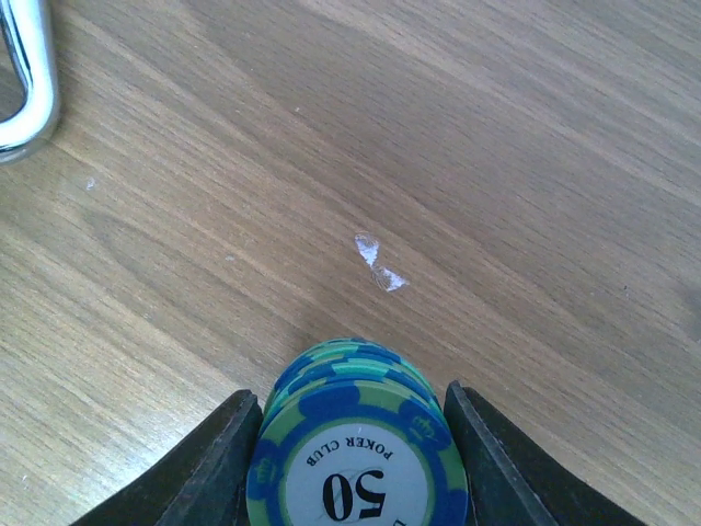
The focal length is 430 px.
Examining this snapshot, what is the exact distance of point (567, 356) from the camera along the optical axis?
0.361 feet

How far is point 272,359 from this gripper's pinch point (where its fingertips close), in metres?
0.03

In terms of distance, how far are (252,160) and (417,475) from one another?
0.08 m

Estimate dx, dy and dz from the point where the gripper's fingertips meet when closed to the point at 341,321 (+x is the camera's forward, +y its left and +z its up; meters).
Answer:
(0.016, 0.003, 0.018)

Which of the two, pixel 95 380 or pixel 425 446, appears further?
pixel 95 380

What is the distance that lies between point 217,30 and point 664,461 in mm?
162

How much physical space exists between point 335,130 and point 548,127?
0.181 ft

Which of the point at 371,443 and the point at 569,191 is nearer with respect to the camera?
the point at 371,443

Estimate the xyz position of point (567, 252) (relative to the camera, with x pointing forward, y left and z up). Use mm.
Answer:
(110, -56, 3)

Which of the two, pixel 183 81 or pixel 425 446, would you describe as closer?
pixel 425 446

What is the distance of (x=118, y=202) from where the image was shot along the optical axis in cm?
11.3

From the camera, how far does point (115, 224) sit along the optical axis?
0.371 ft

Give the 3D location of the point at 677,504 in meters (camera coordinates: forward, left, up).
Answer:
(0.109, -0.084, -0.062)

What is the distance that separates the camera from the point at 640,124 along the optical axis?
110 mm

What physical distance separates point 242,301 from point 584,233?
90 mm

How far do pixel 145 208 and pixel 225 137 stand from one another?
1.12 inches

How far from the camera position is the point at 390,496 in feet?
0.24

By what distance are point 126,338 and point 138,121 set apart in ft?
0.19

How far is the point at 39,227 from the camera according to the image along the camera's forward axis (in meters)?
0.11

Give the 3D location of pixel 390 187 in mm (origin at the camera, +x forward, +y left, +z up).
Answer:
(111, -10, 20)

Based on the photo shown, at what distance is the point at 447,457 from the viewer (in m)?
0.07

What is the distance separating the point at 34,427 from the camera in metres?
0.11

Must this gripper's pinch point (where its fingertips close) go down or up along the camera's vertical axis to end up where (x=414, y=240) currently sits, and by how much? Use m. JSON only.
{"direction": "up", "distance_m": 0.039}

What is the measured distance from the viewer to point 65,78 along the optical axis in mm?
113

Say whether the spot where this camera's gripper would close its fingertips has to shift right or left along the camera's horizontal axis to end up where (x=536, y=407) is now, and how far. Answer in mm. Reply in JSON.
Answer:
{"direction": "right", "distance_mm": 47}
